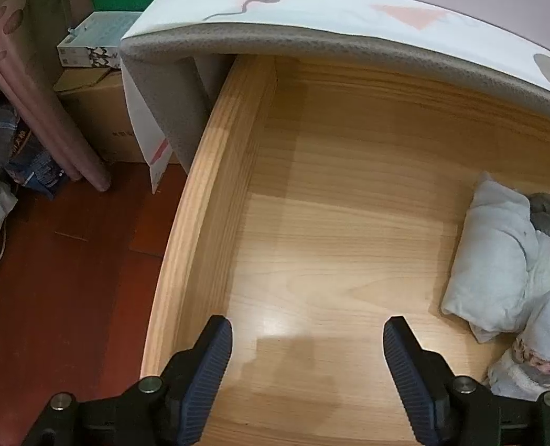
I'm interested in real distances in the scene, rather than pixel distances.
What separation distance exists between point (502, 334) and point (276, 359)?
16.5 centimetres

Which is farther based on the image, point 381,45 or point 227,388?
point 227,388

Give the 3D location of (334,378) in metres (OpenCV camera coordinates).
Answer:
(0.036, 0.099, 0.186)

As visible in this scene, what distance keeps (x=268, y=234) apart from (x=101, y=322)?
48.3cm

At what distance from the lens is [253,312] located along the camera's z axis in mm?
206

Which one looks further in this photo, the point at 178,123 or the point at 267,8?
the point at 178,123

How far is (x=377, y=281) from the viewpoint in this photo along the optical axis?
207 millimetres

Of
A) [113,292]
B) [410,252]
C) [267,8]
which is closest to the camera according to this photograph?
[267,8]

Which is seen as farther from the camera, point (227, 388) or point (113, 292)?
point (113, 292)

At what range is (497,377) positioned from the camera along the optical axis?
0.143 m

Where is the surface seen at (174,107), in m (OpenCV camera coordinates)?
(-0.059, -0.066, 0.172)

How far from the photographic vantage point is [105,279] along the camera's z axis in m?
0.561

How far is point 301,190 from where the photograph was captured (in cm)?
23.6

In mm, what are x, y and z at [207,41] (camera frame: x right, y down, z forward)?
(-29, -75, 116)

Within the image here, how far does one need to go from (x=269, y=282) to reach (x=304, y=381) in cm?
6.9

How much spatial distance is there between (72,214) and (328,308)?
652 mm

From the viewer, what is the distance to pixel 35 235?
616 millimetres

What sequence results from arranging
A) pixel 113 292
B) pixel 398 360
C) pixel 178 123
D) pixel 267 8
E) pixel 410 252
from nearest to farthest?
pixel 398 360 < pixel 267 8 < pixel 178 123 < pixel 410 252 < pixel 113 292

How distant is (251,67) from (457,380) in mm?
206

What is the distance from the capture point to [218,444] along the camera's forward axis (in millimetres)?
128

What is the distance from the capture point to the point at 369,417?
6.83 inches

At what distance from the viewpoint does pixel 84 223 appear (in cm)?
61.2

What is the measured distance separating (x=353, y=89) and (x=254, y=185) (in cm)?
12.8
